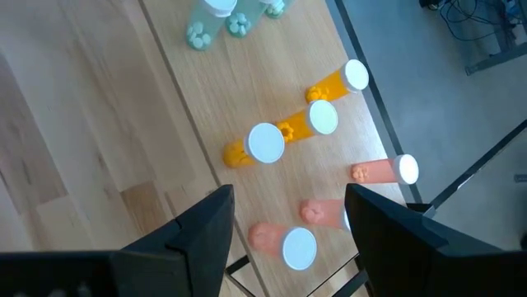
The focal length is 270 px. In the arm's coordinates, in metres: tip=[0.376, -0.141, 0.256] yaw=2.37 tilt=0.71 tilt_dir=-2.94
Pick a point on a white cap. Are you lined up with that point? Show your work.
White cap: at (299, 247)
Where the gripper would land, going straight down: (188, 201)
Gap right in the image ≈ 0.038 m
Gap up in the image ≈ -0.031 m
Image right, in the arm's axes = (cos(yaw), sin(yaw)) = (cos(2.37), sin(2.37)) = (-0.717, 0.697)
Image up, in the arm's axes = (-sin(yaw), cos(yaw)) = (-0.697, -0.717)
Move = gap right × image right + gap up × image up = 0.038 × (-0.717, 0.697) + (-0.031) × (-0.697, -0.717) = (-0.006, 0.049) m
Target = tip + move = (0.376, -0.141) + (-0.006, 0.049) = (0.370, -0.092) m
Length of the move = √((-0.006)² + 0.049²) = 0.049 m
Lined up (within 0.02 m)? 0.049 ≥ 0.02, so no
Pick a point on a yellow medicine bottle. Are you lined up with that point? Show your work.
Yellow medicine bottle: at (348, 79)
Where the gripper would land, going straight down: (188, 201)
Gap right in the image ≈ 0.094 m
Gap up in the image ≈ 0.100 m
Image right, in the arm's axes = (cos(yaw), sin(yaw)) = (cos(2.37), sin(2.37)) = (-0.717, 0.697)
Image up, in the arm's axes = (-sin(yaw), cos(yaw)) = (-0.697, -0.717)
Move = gap right × image right + gap up × image up = 0.094 × (-0.717, 0.697) + 0.100 × (-0.697, -0.717) = (-0.137, -0.006) m
Target = tip + move = (0.376, -0.141) + (-0.137, -0.006) = (0.239, -0.147) m
Length of the move = √((-0.137)² + (-0.006)²) = 0.137 m
Lined up (within 0.02 m)? 0.137 ≥ 0.02, so no
